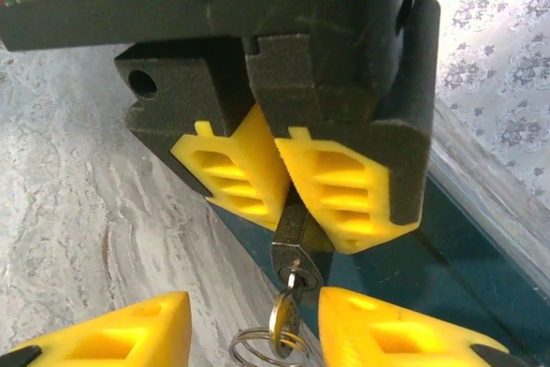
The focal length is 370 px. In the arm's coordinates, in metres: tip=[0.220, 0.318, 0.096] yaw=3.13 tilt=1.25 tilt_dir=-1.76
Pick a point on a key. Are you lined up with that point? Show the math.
Key: at (282, 316)
Where the gripper would land if lowered straight down: (256, 308)
Offset right in the picture ≈ 0.008 m
Offset up in the picture ≈ -0.002 m
Picture right, in the arm's axes = (cos(yaw), sin(yaw)) = (cos(3.13), sin(3.13)) = (-1.000, 0.012)
Picture up, in the arm's axes = (-sin(yaw), cos(yaw)) = (-0.012, -1.000)
Move = offset right · picture right + offset up · picture up = 0.008 · (-1.000, 0.012) + (-0.002) · (-0.012, -1.000) = (-0.008, 0.002) m
Goal = tip + move = (0.220, 0.318) + (-0.008, 0.002) = (0.212, 0.320) m
Distance to move = √((-0.008)² + 0.002²) = 0.008 m
Lined up (within 0.02 m)? 0.008 < 0.02, so yes
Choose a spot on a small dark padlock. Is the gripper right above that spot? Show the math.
Small dark padlock: at (296, 237)
Where the gripper would land if lowered straight down: (256, 308)
Offset right in the picture ≈ 0.003 m
Offset up in the picture ≈ 0.011 m
Picture right, in the arm's axes = (cos(yaw), sin(yaw)) = (cos(3.13), sin(3.13)) = (-1.000, 0.012)
Picture up, in the arm's axes = (-sin(yaw), cos(yaw)) = (-0.012, -1.000)
Move = offset right · picture right + offset up · picture up = 0.003 · (-1.000, 0.012) + 0.011 · (-0.012, -1.000) = (-0.003, -0.011) m
Goal = tip + move = (0.220, 0.318) + (-0.003, -0.011) = (0.217, 0.307) m
Distance to move = √((-0.003)² + (-0.011)²) = 0.011 m
Lined up (within 0.02 m)? 0.011 < 0.02, so yes
